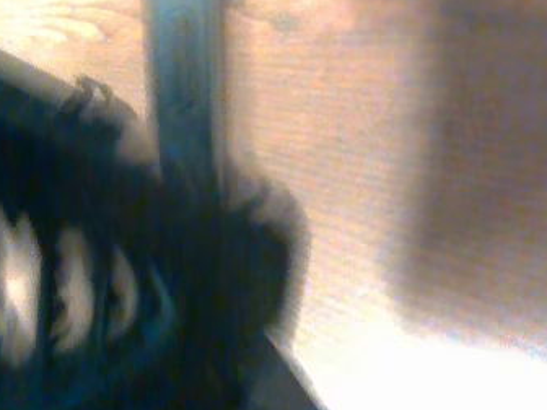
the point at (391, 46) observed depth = 21.0 cm
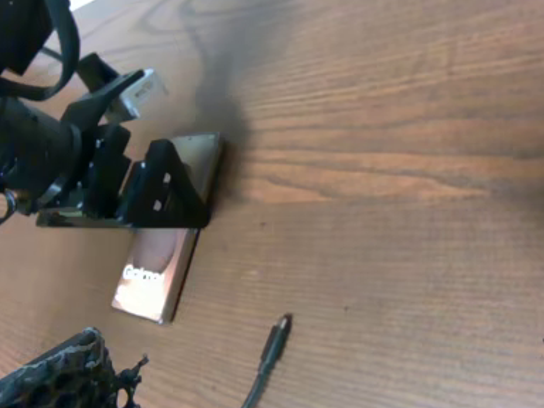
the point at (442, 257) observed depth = 24.8 cm
